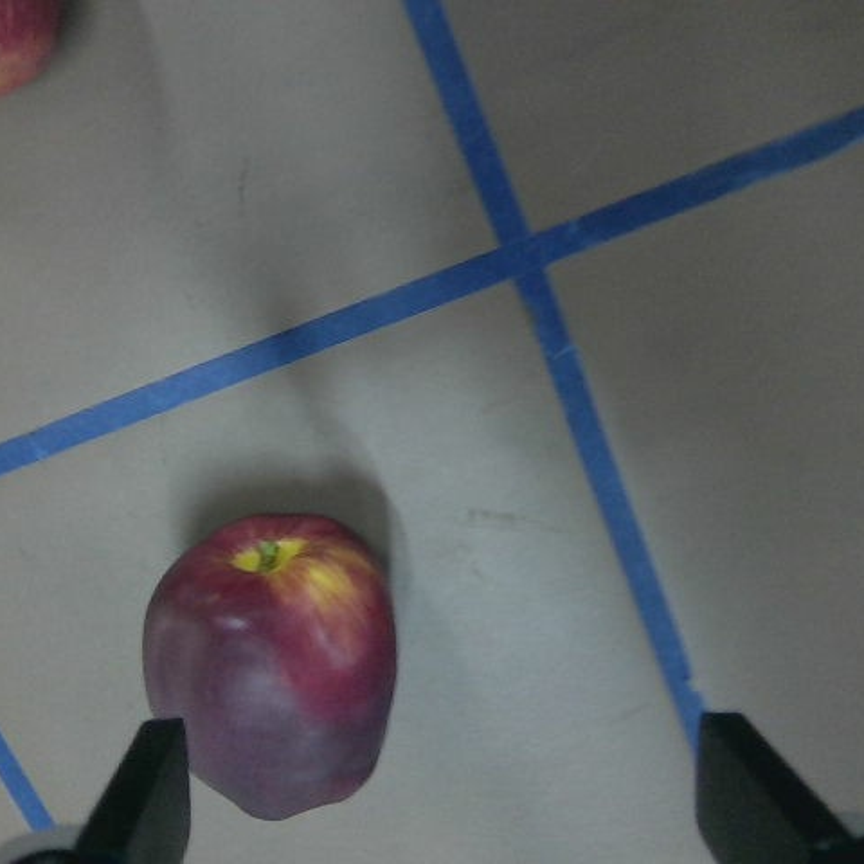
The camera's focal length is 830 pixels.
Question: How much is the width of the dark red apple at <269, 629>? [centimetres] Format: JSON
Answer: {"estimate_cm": 7.2}

